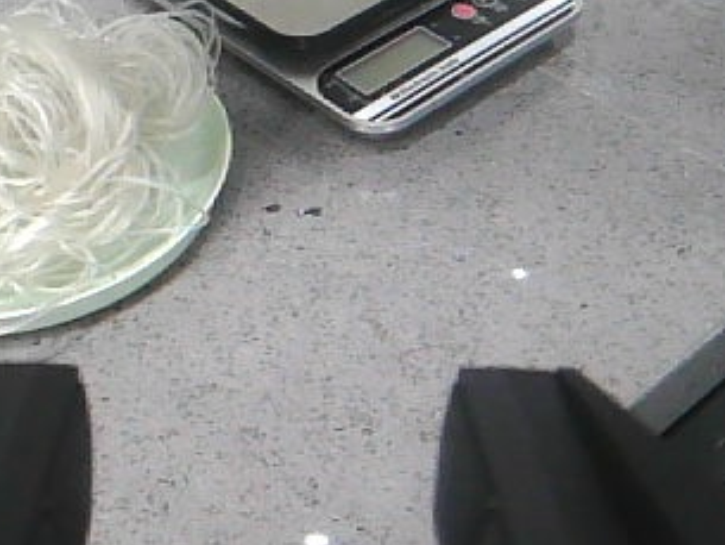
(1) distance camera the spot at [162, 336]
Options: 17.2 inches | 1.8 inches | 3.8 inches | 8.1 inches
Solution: 17.2 inches
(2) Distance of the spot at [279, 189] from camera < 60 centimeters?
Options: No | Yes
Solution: Yes
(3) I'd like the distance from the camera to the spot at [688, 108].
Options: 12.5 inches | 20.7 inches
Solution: 20.7 inches
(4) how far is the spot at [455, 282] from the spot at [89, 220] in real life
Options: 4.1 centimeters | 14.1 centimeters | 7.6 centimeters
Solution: 14.1 centimeters
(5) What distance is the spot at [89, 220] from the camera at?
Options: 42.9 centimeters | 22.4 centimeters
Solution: 42.9 centimeters
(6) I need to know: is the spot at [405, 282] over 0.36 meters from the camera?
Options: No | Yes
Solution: Yes
